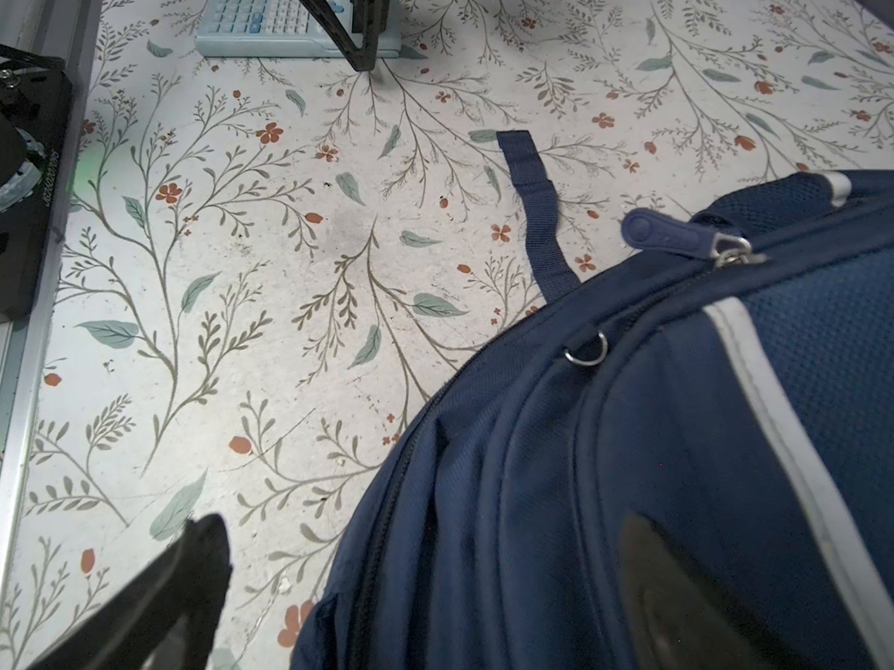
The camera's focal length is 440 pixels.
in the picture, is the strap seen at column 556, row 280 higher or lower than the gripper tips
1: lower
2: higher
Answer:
2
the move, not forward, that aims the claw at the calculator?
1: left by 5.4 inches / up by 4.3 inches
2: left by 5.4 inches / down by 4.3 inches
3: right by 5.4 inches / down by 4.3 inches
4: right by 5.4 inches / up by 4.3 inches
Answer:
1
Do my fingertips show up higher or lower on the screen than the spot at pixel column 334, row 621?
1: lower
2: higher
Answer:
2
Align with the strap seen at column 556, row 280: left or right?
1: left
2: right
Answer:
2
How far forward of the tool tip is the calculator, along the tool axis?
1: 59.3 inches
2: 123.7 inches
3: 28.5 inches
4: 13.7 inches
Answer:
4
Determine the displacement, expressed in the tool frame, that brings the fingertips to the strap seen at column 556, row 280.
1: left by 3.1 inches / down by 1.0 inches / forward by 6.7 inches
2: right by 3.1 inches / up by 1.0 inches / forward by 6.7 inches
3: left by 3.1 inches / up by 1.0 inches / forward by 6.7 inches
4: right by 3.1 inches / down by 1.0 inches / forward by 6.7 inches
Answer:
4
